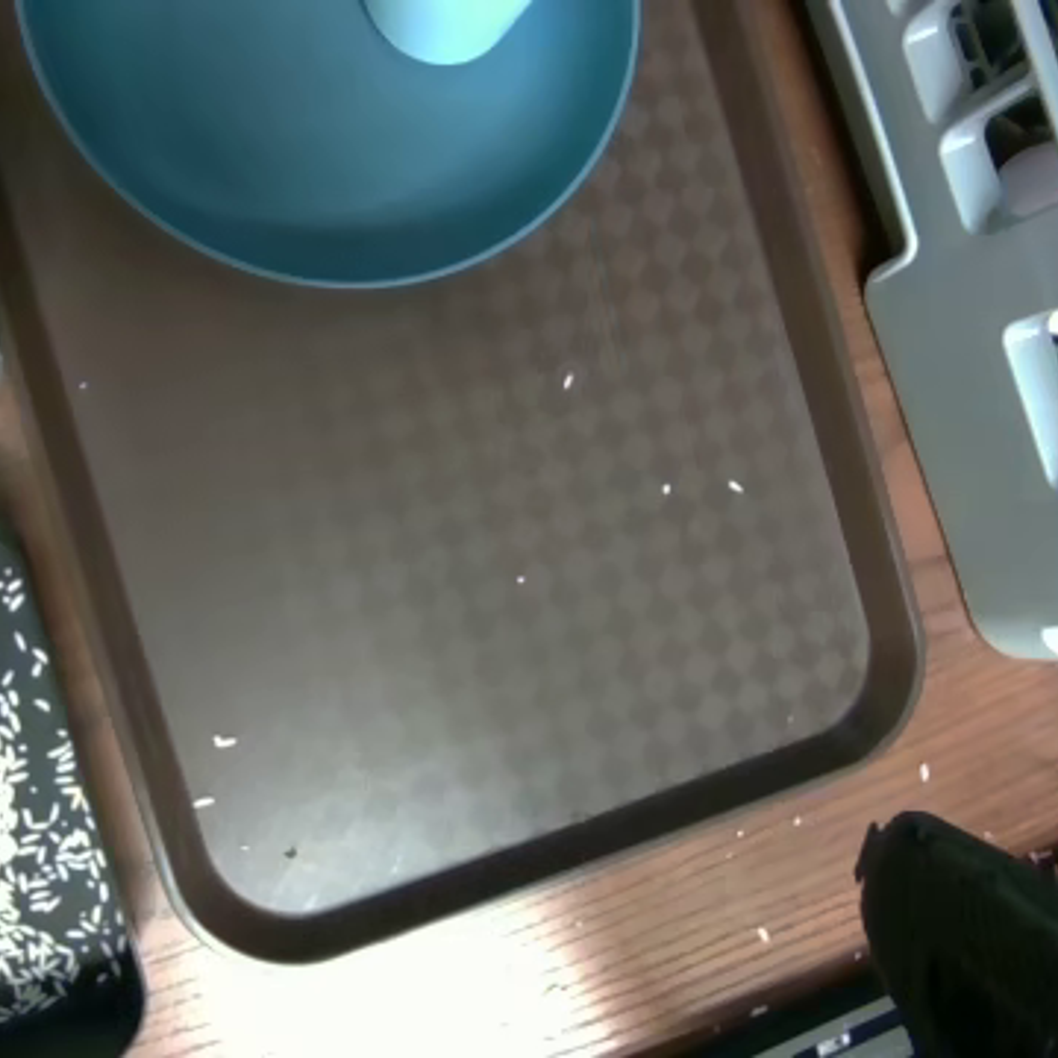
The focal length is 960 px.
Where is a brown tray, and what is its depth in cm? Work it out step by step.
Location: (477, 504)
Endpoints: (58, 498), (825, 282)
Size in pixels = √((825 - 58)² + (498 - 282)²) = 797 px
True size ≈ 30.1 cm
Depth = focal length × true size / size in pixels = 960 × 30.1 / 797 = 36.3 cm
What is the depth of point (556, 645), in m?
0.361
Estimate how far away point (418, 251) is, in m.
0.328
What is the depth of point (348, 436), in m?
0.349
